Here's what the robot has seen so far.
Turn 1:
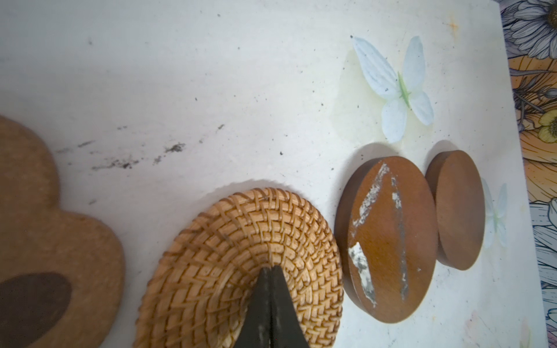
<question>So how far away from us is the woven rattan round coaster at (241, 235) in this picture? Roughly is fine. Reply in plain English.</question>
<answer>The camera is 9 centimetres from the woven rattan round coaster at (241, 235).</answer>
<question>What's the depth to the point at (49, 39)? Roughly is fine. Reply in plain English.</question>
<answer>I'd estimate 7 centimetres.</answer>
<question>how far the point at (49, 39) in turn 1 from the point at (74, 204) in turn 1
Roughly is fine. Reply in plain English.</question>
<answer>Around 6 centimetres.</answer>
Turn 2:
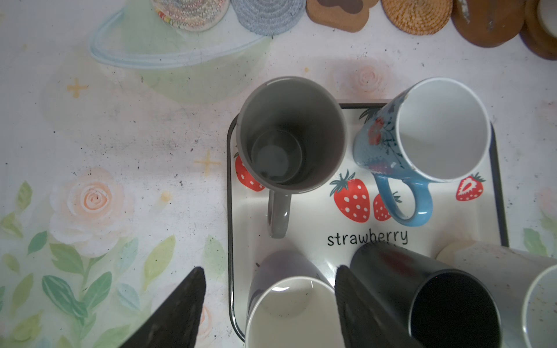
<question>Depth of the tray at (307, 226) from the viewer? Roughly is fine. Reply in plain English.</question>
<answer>Close to 25 centimetres.</answer>
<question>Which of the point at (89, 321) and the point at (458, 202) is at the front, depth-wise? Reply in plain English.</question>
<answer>Closer: the point at (89, 321)</answer>
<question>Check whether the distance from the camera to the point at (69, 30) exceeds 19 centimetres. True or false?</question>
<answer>True</answer>
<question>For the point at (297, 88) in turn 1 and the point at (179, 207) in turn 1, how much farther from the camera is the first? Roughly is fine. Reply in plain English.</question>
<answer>3 centimetres behind.</answer>
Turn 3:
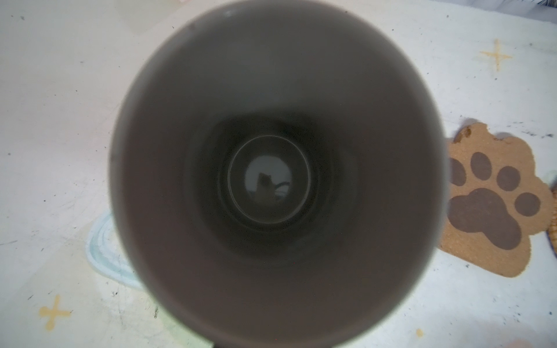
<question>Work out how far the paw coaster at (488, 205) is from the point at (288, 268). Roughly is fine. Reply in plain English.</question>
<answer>The distance is about 21 centimetres.</answer>
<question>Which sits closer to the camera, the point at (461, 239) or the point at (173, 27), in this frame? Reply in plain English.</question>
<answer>The point at (461, 239) is the nearer one.</answer>
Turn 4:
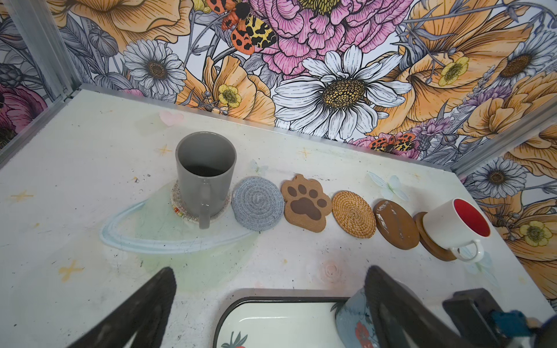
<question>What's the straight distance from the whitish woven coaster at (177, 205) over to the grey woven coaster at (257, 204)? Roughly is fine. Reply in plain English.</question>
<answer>Best guess: 14 centimetres.</answer>
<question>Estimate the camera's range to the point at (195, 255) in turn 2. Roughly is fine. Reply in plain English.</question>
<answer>24 centimetres or so.</answer>
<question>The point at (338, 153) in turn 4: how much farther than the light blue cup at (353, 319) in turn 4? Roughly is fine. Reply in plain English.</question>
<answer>I'd say 31 centimetres.</answer>
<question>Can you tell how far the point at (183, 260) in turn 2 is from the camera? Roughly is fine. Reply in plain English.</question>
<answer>Close to 24 centimetres.</answer>
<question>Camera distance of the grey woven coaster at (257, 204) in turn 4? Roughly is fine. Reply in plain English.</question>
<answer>Approximately 38 centimetres.</answer>
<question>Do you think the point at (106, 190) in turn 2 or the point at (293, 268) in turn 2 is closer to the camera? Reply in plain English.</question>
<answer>The point at (293, 268) in turn 2 sits closer.</answer>
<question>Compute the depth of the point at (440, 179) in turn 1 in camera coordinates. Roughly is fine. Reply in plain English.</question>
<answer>About 18 centimetres from the camera.</answer>
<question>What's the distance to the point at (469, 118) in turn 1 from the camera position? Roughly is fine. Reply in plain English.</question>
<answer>It's roughly 24 centimetres from the lens.</answer>
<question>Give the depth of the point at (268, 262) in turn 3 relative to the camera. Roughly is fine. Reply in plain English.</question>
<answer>Approximately 9 centimetres.</answer>
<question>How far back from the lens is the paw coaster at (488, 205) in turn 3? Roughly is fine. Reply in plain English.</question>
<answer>That's 17 centimetres.</answer>
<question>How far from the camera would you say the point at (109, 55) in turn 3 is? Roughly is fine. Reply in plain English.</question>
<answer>The camera is 19 centimetres from the point at (109, 55) in turn 3.</answer>
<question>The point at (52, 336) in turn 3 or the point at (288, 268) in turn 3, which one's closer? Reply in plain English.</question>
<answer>The point at (288, 268) in turn 3, by the look of it.</answer>
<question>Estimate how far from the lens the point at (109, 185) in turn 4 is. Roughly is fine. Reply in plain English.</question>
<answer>About 33 centimetres from the camera.</answer>
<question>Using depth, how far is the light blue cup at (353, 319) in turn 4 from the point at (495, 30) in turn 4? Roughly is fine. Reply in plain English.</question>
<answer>approx 60 centimetres</answer>
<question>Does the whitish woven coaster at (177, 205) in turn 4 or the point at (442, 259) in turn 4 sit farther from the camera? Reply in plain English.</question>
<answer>The point at (442, 259) in turn 4 lies farther out.</answer>
